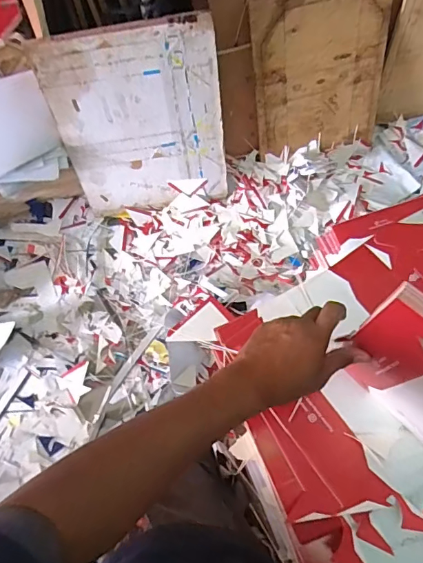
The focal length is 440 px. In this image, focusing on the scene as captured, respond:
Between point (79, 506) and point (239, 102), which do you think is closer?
point (79, 506)

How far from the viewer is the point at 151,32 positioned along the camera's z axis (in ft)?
3.609

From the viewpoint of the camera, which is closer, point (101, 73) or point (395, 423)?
point (395, 423)

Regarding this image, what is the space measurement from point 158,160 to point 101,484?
3.902 ft

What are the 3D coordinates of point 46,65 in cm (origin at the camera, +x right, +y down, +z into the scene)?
(-42.5, -55.7, 113.4)

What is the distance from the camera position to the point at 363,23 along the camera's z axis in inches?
49.68

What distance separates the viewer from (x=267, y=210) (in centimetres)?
149.8

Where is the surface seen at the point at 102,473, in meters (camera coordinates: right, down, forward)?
(-0.087, 0.152, 0.349)

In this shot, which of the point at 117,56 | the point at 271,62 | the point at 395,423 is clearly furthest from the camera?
the point at 271,62

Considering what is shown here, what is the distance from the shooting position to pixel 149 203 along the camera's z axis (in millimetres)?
1513

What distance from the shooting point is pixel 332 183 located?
1.529 metres

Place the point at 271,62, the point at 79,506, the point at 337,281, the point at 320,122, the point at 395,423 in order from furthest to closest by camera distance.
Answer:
the point at 320,122 > the point at 271,62 > the point at 337,281 > the point at 395,423 > the point at 79,506

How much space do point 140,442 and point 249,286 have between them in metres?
1.053

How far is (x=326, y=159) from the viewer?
1.528 meters

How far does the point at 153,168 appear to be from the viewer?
1424 millimetres

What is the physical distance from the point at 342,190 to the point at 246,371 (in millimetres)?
1232

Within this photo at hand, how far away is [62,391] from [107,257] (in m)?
0.455

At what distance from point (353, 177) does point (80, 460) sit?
4.717 feet

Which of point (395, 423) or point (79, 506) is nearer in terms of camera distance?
point (79, 506)

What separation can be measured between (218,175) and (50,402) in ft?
2.935

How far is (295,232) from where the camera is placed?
1.477 m

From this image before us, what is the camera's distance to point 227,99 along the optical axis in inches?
53.51

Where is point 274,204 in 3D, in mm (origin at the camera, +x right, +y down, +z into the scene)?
(215, -264, 1501)
